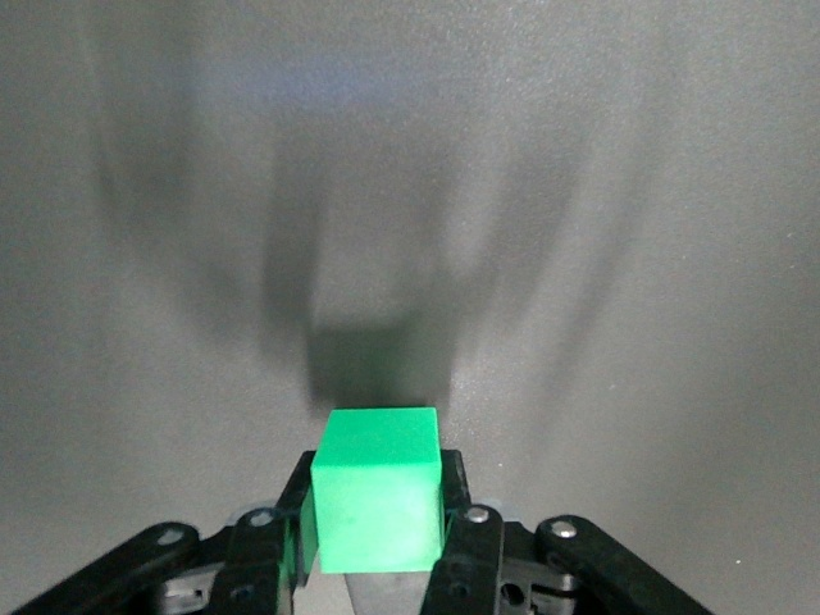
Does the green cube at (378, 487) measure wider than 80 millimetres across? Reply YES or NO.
NO
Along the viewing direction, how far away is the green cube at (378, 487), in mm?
136 millimetres
